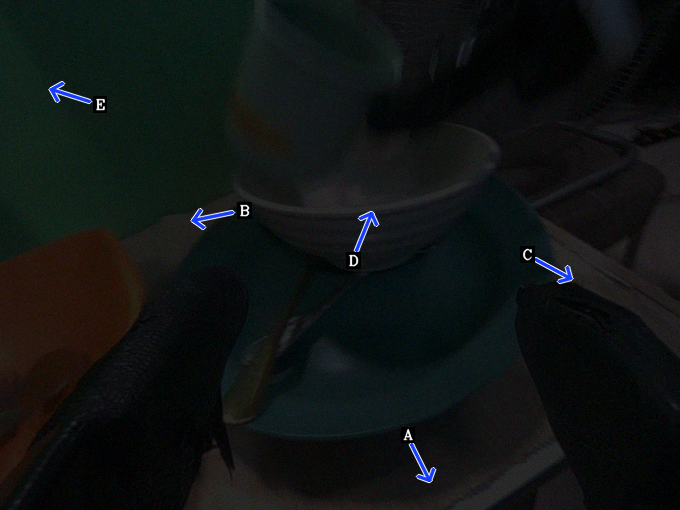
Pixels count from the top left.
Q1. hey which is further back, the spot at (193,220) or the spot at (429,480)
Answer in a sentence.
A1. When the spot at (193,220) and the spot at (429,480) are compared by camera distance, the farther is the spot at (193,220).

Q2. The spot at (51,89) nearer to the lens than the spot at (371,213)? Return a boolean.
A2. False

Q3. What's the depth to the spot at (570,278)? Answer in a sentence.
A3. From the lens, the spot at (570,278) is about 24.5 cm away.

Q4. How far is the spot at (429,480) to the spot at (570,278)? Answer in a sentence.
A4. Taking depth into account, the spot at (429,480) and the spot at (570,278) are 13.8 cm apart.

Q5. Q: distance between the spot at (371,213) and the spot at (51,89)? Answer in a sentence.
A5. The spot at (51,89) lies at a distance from the spot at (371,213) of about 27.1 cm.

